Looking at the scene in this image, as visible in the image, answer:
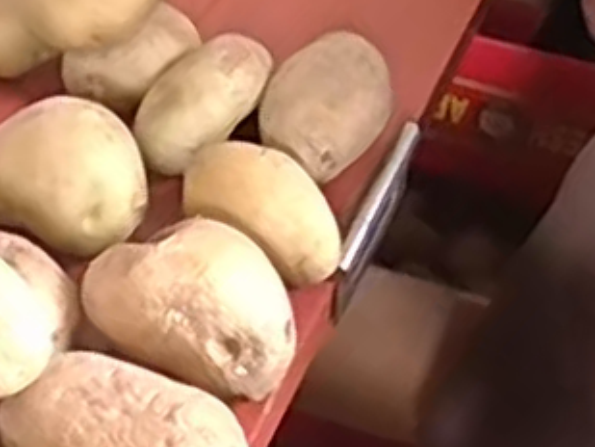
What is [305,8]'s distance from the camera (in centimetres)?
77.4

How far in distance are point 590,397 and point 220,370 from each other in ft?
0.76

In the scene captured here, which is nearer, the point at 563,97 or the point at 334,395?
the point at 334,395

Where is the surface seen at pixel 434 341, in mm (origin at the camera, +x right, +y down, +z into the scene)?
(87, 75, 710)

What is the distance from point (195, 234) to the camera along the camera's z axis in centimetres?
43.9

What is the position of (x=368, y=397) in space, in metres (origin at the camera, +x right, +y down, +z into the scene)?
(0.048, 0.118, 0.755)

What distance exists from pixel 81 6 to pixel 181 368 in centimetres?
18.7

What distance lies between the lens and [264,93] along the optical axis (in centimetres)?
53.0

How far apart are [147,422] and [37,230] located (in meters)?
0.12

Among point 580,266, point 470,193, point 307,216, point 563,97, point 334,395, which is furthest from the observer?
point 470,193

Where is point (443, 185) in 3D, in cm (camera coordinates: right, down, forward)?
(12.4, -3.2, 94.3)

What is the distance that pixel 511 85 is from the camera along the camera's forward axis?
2.853 feet

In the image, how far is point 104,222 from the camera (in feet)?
1.56

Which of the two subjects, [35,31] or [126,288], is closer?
[126,288]

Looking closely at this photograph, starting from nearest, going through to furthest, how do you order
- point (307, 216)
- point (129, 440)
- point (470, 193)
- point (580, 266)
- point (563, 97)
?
point (129, 440) < point (307, 216) < point (580, 266) < point (563, 97) < point (470, 193)

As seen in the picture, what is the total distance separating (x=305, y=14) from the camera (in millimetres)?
774

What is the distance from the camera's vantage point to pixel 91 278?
0.44m

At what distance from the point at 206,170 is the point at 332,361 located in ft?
1.02

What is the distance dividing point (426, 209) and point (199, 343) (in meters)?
0.55

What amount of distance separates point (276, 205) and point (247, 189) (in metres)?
0.01

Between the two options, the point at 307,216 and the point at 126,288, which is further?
the point at 307,216

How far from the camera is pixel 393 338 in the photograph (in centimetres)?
72.3

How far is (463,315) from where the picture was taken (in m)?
0.70
